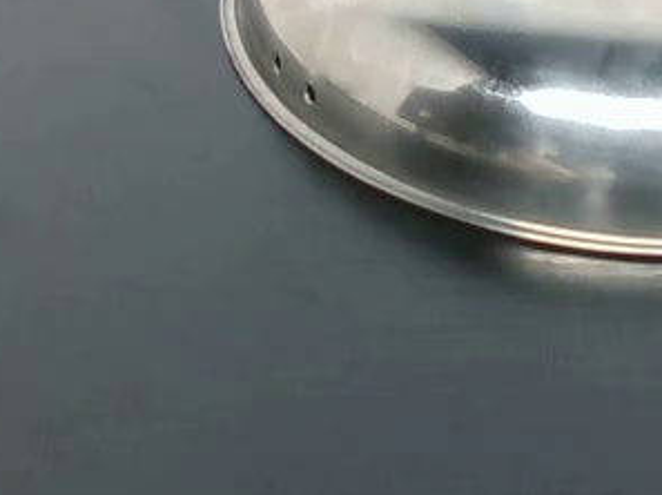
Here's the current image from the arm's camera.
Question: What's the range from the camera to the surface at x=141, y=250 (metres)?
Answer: Its depth is about 0.284 metres.

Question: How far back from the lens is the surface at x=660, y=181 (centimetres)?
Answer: Looks like 28.2 centimetres.

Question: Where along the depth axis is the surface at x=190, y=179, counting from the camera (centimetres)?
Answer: Around 30.4 centimetres.

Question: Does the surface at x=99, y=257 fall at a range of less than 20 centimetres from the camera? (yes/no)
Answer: No.

